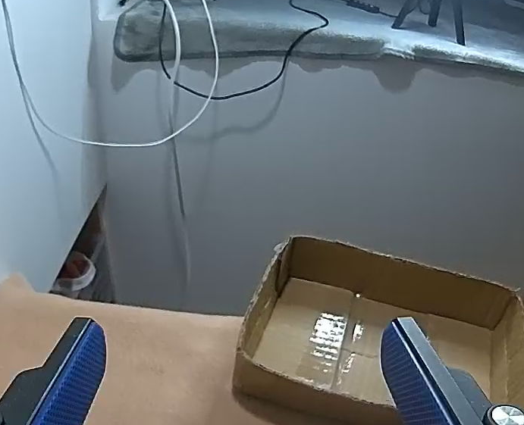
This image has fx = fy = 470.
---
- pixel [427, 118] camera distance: 29.4 inches
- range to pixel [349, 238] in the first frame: 35.7 inches
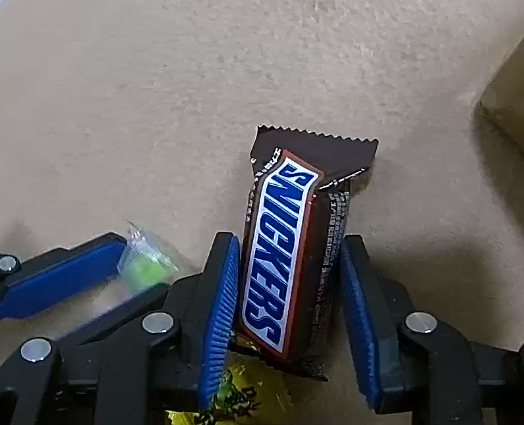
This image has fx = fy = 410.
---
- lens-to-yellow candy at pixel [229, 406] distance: 5.1 inches
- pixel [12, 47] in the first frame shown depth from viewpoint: 17.7 inches
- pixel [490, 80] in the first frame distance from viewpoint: 27.4 inches
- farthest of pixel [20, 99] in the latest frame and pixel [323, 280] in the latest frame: Pixel [20, 99] in the latest frame
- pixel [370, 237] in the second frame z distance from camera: 5.0 inches
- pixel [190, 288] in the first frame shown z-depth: 40.1 inches
